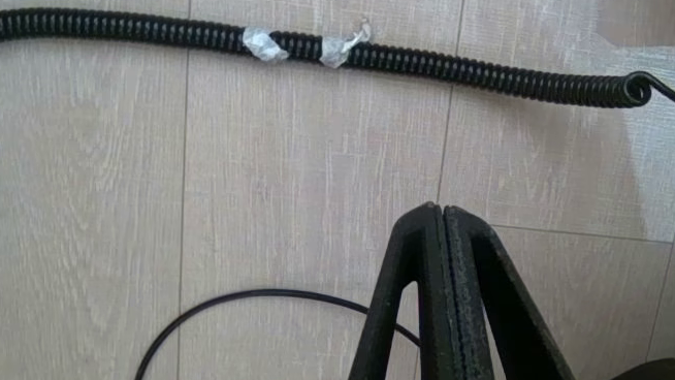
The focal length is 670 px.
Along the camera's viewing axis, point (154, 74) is 53.3 centimeters out.
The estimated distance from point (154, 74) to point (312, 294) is 21.2 centimeters.
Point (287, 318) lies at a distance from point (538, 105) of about 26.9 centimeters.
